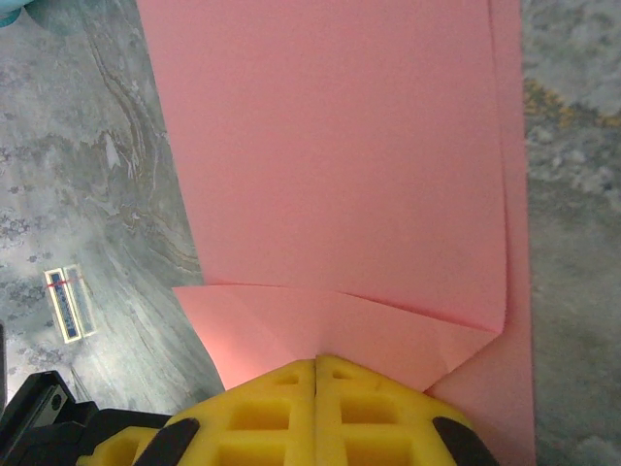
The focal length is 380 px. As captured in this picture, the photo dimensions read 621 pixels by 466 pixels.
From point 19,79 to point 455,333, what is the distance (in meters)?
0.478

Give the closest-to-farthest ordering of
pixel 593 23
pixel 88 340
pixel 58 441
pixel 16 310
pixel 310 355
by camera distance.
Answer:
pixel 593 23 < pixel 310 355 < pixel 58 441 < pixel 88 340 < pixel 16 310

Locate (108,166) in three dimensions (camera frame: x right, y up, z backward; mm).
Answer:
(-111, 36, -205)

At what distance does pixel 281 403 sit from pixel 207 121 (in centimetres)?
8.2

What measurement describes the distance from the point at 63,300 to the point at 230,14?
0.465m

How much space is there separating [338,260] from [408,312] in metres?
0.019

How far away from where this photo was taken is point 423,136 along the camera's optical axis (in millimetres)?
61

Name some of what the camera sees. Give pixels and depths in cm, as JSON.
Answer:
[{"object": "paper", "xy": [340, 146], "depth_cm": 7.5}, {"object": "small label", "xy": [66, 303], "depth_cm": 44.5}]

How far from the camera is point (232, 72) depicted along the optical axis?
0.097 m

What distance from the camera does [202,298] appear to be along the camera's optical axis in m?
0.143

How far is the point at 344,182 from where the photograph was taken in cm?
7.7

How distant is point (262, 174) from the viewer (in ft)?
0.319

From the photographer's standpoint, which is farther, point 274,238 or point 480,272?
point 274,238

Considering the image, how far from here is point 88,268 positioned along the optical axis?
12.42 inches

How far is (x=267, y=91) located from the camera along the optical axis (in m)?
0.089

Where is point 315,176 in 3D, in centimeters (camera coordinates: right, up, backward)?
(0.1, 1.2, -8.3)

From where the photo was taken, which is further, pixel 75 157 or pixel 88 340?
pixel 88 340

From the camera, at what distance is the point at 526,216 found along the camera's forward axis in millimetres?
52
